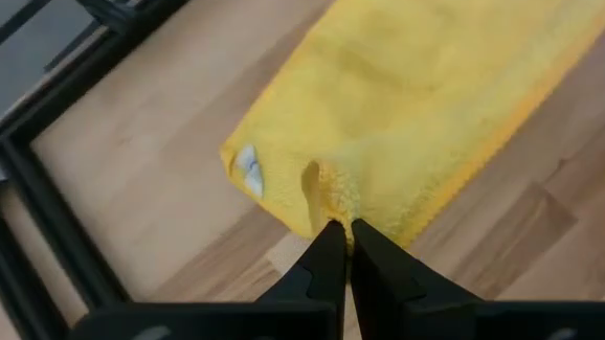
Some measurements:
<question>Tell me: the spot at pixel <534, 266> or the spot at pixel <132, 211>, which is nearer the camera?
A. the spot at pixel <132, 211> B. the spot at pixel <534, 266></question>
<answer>B</answer>
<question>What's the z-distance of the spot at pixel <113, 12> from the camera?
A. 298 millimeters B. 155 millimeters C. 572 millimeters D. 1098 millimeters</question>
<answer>A</answer>
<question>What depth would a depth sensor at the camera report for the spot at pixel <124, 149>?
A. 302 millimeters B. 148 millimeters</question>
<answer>A</answer>
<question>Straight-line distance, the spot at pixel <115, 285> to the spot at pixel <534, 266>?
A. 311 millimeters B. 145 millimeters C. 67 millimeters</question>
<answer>A</answer>
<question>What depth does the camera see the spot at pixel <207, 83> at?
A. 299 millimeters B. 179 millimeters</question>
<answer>A</answer>
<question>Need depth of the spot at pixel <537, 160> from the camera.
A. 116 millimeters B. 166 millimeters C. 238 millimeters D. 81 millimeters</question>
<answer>C</answer>
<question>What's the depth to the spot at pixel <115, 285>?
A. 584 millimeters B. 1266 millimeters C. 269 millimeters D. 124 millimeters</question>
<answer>C</answer>
